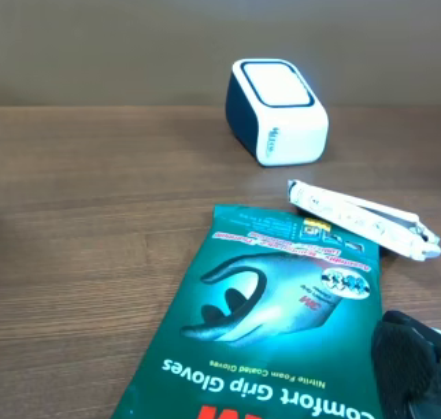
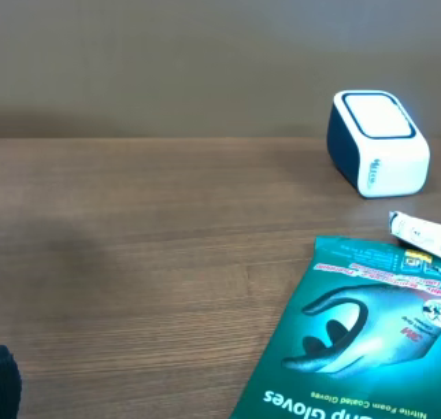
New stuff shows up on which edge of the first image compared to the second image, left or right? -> right
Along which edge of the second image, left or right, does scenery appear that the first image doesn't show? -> left
